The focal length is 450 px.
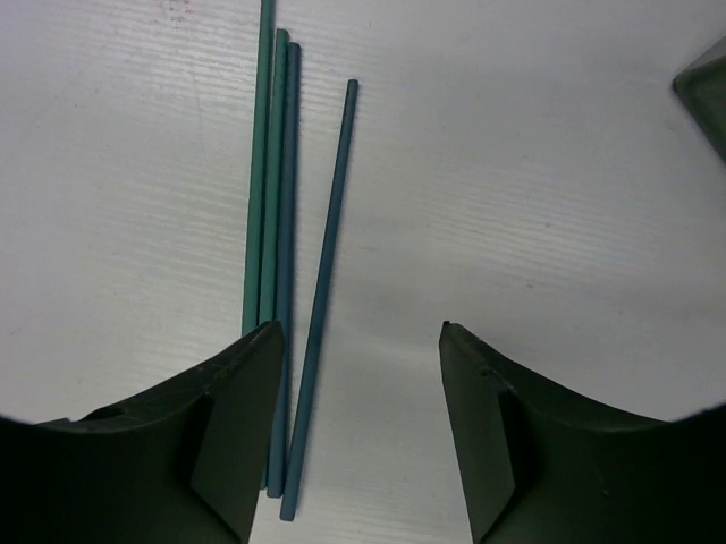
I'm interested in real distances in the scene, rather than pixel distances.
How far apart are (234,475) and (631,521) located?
7.6 centimetres

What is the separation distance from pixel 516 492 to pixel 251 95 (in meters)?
0.157

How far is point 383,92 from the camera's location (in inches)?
6.69

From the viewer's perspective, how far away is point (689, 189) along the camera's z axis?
17.5cm

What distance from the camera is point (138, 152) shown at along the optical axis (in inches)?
6.85

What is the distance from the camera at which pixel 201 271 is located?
0.596 ft

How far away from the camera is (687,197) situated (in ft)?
0.576

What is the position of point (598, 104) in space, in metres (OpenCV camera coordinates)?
(0.092, -0.064, 0.170)

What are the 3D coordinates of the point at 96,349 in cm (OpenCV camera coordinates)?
(-11.1, 3.4, 18.7)

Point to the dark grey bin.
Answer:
(709, 85)

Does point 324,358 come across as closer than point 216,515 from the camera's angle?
No

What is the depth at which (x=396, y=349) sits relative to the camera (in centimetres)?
18.7

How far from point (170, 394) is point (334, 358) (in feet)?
0.347

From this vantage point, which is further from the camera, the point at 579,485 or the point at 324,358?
the point at 324,358

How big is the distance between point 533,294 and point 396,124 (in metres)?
0.088

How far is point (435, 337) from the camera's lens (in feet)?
0.609

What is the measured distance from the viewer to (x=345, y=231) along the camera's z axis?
0.179 m

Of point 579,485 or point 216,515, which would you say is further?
point 216,515
